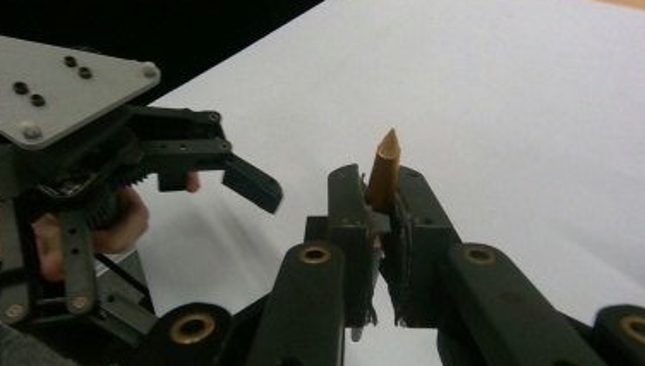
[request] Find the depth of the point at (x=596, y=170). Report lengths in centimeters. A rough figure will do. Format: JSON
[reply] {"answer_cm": 25}
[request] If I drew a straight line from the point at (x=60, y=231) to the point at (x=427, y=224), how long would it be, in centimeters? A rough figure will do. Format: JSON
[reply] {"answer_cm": 17}
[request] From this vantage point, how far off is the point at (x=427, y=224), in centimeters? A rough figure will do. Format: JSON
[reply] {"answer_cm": 8}
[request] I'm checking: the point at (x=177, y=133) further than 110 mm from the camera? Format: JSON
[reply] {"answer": true}
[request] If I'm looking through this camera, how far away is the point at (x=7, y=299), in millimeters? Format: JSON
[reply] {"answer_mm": 157}
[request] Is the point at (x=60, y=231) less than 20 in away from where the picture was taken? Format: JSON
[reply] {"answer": true}
